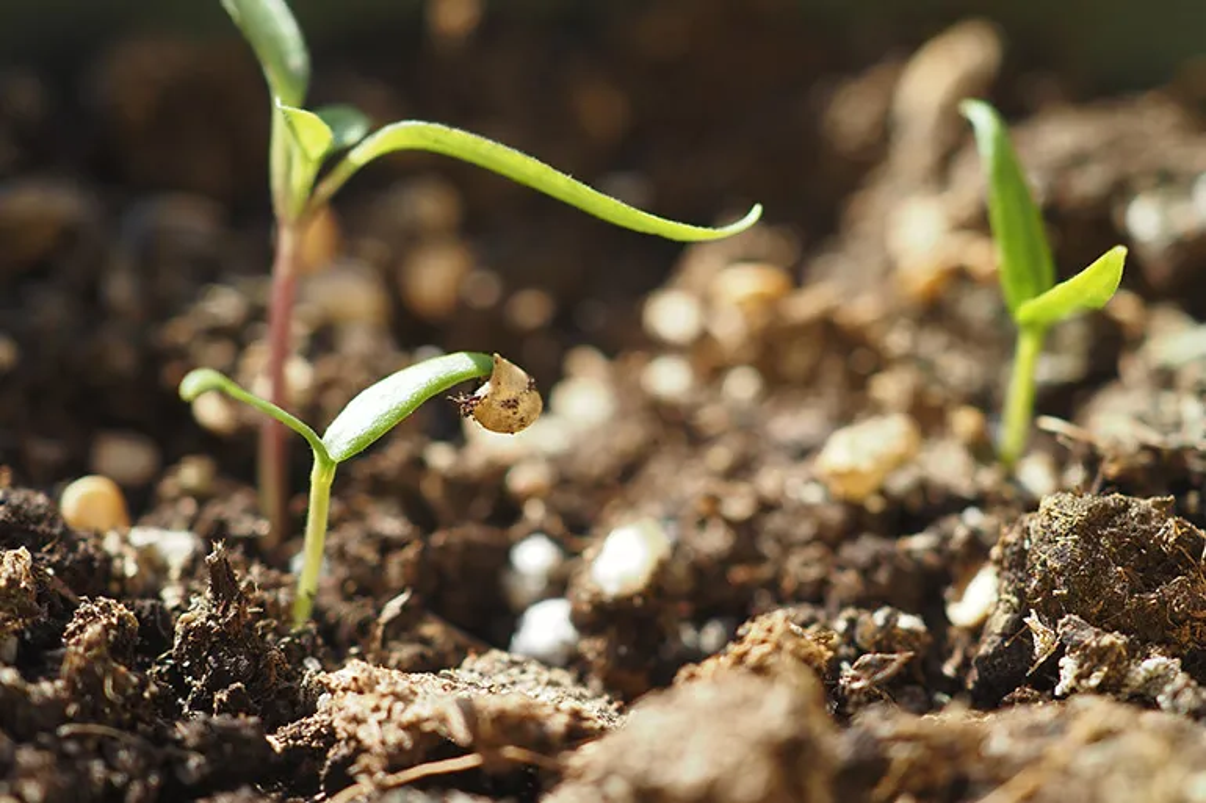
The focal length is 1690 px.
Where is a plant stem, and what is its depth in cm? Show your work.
Pixel: (276, 382)
Opposite edges: (270, 548), (285, 219)
Apparent span = √((285 - 270)² + (548 - 219)²) = 329 px
Real span ≈ 2.2 cm
Distance from the camera = focal length × real span / apparent span = 1690 × 2.2 / 329 = 11.3 cm
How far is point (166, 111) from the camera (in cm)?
14.6
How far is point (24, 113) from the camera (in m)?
0.143
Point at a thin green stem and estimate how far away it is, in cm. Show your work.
Pixel: (314, 537)
Opposite edges: (301, 626), (326, 457)
Apparent span = √((326 - 301)² + (626 - 457)²) = 171 px
Real span ≈ 1.0 cm
Distance from the camera = focal length × real span / apparent span = 1690 × 1.0 / 171 = 9.9 cm
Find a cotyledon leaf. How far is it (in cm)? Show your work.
Pixel: (519, 174)
Opposite edges: (356, 146), (747, 227)
Apparent span = √((747 - 356)² + (227 - 146)²) = 399 px
Real span ≈ 2.3 cm
Distance from the camera = focal length × real span / apparent span = 1690 × 2.3 / 399 = 9.7 cm
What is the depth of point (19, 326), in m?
0.126
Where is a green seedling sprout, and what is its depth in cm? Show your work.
Pixel: (1029, 273)
Opposite edges: (992, 107), (1017, 460)
Apparent span = √((1017 - 992)² + (460 - 107)²) = 354 px
Real span ≈ 2.3 cm
Distance from the camera = focal length × real span / apparent span = 1690 × 2.3 / 354 = 11.0 cm
